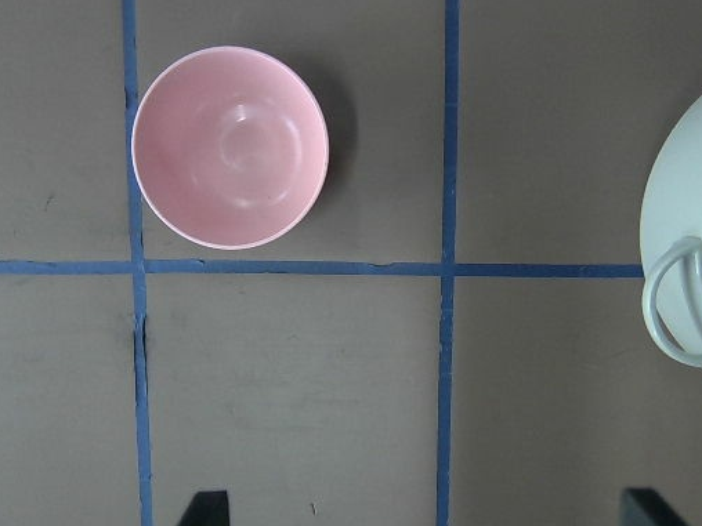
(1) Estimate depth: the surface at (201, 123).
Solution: The surface at (201, 123) sits about 0.469 meters away.
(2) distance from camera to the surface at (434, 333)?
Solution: It's 0.482 meters away.
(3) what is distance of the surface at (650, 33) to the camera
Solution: It's 0.443 meters away.
